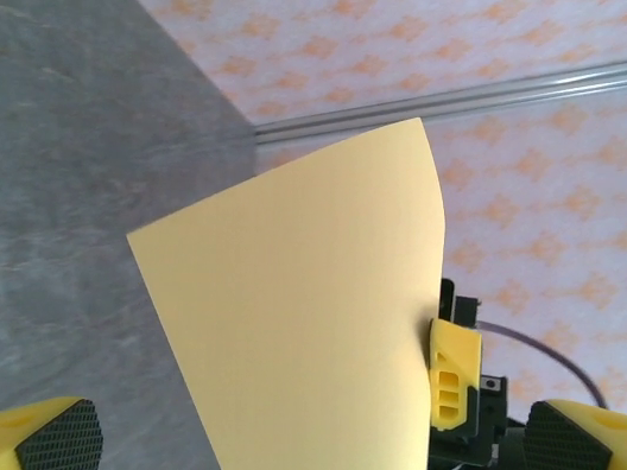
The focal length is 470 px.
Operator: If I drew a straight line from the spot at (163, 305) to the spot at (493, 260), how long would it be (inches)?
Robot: Estimated: 25.4 in.
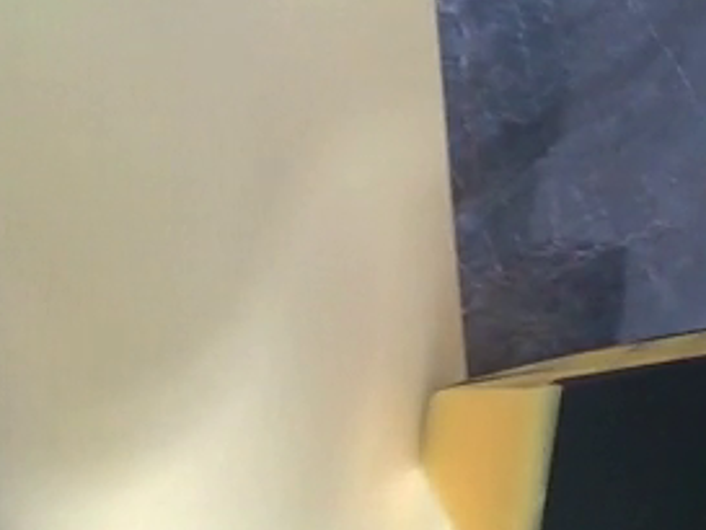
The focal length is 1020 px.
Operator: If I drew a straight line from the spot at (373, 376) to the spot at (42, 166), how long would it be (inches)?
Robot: Estimated: 2.4 in.
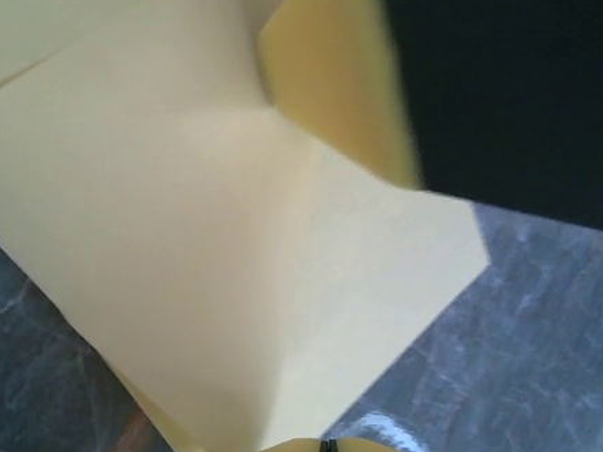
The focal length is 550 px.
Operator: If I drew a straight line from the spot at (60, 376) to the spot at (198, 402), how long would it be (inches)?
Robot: Estimated: 1.0 in.
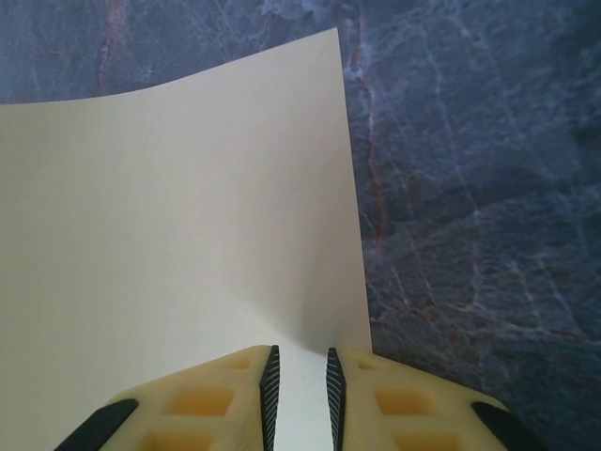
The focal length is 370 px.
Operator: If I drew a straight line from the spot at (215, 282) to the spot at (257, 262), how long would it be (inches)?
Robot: Estimated: 0.8 in.
